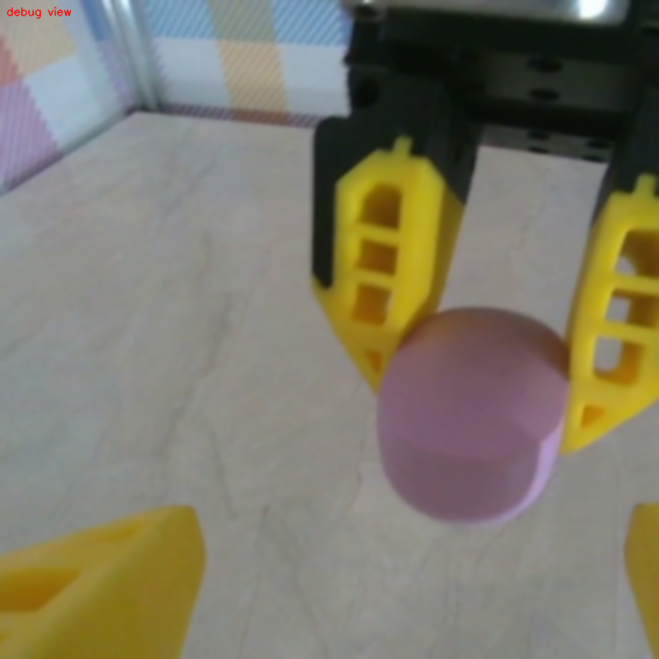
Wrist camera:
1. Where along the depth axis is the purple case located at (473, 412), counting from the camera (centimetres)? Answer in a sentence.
From the look of it, the purple case located at (473, 412) is 10.8 cm from the camera.
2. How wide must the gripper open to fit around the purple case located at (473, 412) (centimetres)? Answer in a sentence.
The real width of the purple case located at (473, 412) is roughly 3.7 cm.
